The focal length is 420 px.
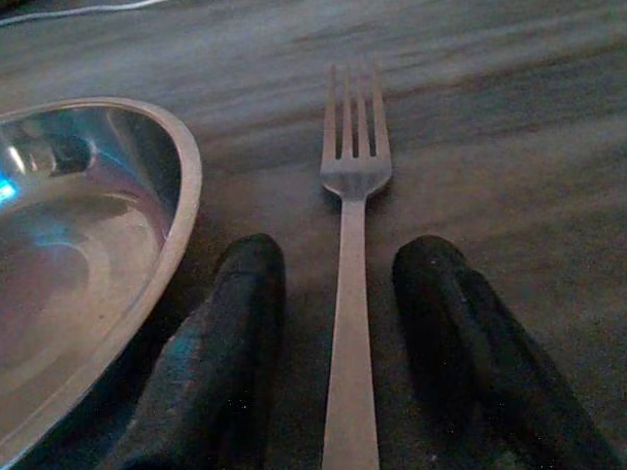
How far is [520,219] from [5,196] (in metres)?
0.170

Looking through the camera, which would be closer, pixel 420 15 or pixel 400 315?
pixel 400 315

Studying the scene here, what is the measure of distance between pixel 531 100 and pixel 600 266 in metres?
0.073

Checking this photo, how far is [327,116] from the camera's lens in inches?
6.05

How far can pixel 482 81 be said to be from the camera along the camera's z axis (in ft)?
0.519

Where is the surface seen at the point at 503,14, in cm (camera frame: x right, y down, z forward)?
(8.8, -10.2, 19.2)

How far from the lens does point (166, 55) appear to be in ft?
0.770

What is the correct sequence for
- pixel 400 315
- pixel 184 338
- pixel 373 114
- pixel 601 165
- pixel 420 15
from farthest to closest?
pixel 420 15 > pixel 373 114 > pixel 601 165 > pixel 400 315 > pixel 184 338

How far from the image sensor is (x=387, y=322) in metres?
0.097

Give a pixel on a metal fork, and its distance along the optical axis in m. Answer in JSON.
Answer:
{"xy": [351, 246], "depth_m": 0.106}

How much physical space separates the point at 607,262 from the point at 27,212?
6.99 inches

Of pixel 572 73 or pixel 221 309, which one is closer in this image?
pixel 221 309

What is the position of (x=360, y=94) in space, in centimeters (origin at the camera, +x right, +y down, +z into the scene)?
(1.8, -5.5, 16.2)

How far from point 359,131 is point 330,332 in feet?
0.255

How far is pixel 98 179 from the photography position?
145mm

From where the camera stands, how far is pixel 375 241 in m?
0.112

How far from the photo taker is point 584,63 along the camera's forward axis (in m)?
0.154

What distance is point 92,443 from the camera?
7.3 cm
